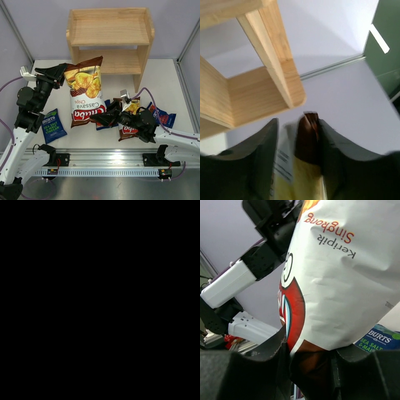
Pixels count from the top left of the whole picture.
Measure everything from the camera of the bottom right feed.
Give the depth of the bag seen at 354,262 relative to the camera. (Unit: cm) It's about 7.3 centimeters away.
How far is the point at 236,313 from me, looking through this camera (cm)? Its depth is about 46.9 centimeters.
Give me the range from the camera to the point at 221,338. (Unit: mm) The camera is 1001 millimeters from the point at 221,338.
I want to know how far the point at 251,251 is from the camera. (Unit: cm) 31.0 centimeters from the camera.
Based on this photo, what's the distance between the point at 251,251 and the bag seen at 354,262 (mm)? Just about 273 millimeters.
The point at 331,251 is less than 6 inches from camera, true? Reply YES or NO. YES
